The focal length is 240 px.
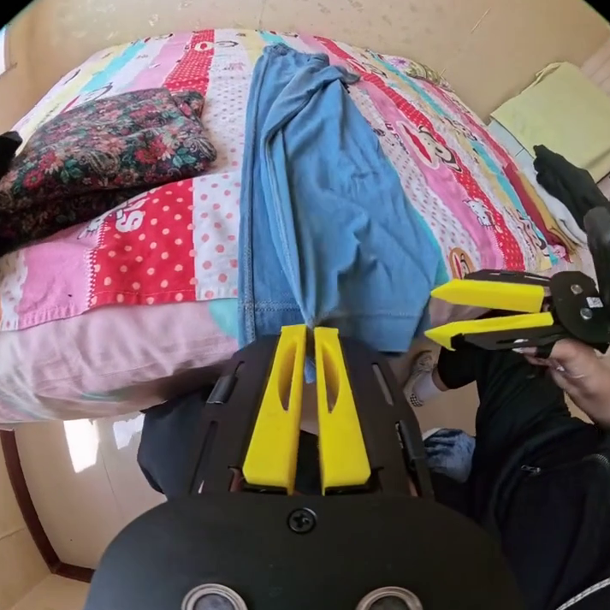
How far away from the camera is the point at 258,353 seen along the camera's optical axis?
103 millimetres

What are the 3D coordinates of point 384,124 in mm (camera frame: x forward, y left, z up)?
(464, -180, 429)

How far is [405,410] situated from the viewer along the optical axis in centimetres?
7.6

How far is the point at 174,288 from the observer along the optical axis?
7.54 inches

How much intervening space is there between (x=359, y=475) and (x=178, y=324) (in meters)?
0.186

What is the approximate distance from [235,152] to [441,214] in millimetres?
323

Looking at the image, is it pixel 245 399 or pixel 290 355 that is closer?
pixel 245 399

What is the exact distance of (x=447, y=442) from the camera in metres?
0.323

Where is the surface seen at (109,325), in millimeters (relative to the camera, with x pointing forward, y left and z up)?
(168, 169, -13)

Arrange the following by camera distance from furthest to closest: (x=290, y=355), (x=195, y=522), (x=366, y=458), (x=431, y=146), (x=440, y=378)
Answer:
(x=440, y=378)
(x=431, y=146)
(x=290, y=355)
(x=366, y=458)
(x=195, y=522)

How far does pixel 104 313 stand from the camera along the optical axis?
166 millimetres

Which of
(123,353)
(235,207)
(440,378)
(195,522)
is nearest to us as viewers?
(195,522)

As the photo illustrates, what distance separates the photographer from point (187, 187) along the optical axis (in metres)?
0.234

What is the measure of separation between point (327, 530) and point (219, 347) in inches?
7.36

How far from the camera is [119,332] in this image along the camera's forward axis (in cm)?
17.2

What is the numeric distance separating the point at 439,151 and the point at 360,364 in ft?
2.096

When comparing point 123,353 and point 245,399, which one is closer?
point 245,399

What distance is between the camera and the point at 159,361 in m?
0.189

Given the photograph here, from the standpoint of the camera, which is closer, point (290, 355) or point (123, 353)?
point (290, 355)

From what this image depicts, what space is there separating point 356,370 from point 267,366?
0.037 m

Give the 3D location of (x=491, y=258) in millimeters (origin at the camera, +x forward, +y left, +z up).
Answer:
(348, -327, 91)

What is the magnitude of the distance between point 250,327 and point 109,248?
5.99 inches

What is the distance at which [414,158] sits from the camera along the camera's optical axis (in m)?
0.434
